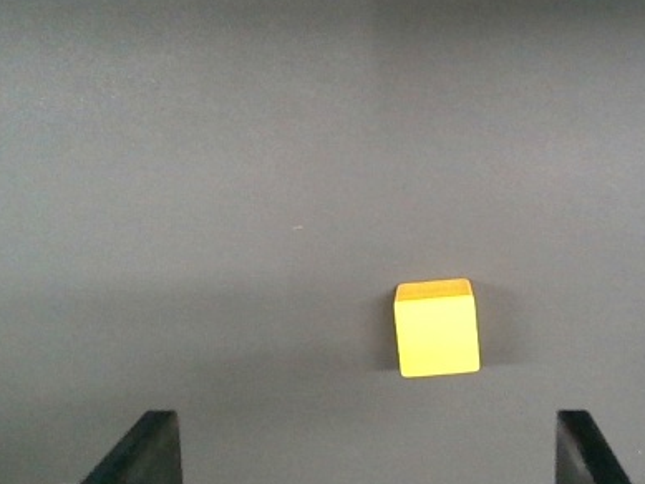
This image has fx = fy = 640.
Prompt: Assess if point 208,456 is at a larger distance from the camera than point 644,184.
Options: No | Yes
Response: Yes

Prompt: depth from camera for point 567,418
Options: 14 centimeters | 8 centimeters | 5 centimeters | 23 centimeters
Response: 14 centimeters

Prompt: Range to point 62,133?
Options: 47 centimeters | 74 centimeters | 115 centimeters
Response: 47 centimeters

Prompt: What's the camera's distance to point 504,242?
Options: 43 centimeters | 31 centimeters
Response: 43 centimeters

Prompt: What depth does the camera see point 312,181 at?
Options: 45 centimeters | 21 centimeters | 10 centimeters
Response: 45 centimeters

Prompt: Using depth, how far is point 644,184 from point 231,73?
Options: 46 centimeters | 29 centimeters | 18 centimeters
Response: 29 centimeters

Prompt: How far is point 231,73 from where the picture was taken?
Options: 25 centimeters | 14 centimeters | 45 centimeters
Response: 45 centimeters

